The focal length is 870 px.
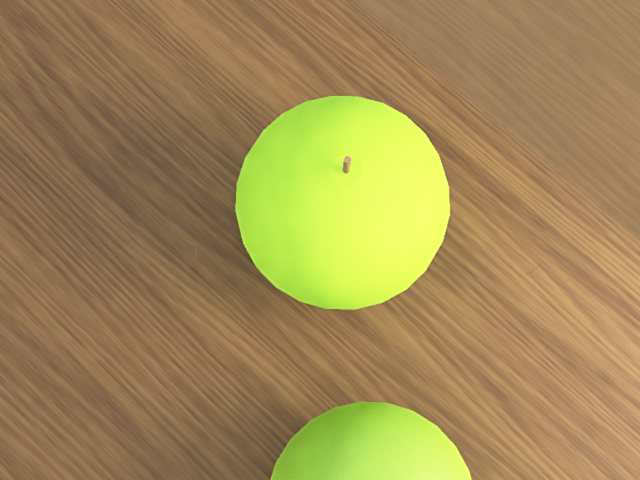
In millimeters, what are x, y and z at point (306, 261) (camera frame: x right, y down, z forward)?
(-5, 7, 293)

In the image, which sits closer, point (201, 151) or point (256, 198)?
point (256, 198)

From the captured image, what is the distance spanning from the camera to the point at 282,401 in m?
0.340

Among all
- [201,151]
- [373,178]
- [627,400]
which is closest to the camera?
[373,178]

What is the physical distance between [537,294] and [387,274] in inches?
3.36

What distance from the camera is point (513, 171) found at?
36.6cm

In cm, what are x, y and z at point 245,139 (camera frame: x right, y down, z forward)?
(-3.1, -4.2, 36.8)

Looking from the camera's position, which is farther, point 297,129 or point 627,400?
point 627,400

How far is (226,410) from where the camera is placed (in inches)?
13.34

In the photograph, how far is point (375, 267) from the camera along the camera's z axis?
0.963 ft

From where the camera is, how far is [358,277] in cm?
29.5

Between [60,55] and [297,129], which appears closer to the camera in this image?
[297,129]

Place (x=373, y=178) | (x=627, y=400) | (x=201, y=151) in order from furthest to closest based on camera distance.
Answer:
(x=201, y=151), (x=627, y=400), (x=373, y=178)

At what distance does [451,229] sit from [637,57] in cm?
79.3

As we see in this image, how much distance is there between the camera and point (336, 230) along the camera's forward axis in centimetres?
28.7

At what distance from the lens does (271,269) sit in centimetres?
30.6

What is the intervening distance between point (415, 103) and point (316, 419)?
14.8 cm

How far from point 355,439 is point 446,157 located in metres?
0.139

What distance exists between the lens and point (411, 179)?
0.293 metres

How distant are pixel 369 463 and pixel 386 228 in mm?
76

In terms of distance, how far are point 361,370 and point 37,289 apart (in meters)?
0.134

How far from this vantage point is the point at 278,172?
0.964 feet

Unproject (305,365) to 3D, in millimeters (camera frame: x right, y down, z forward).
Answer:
(-6, 49, 344)
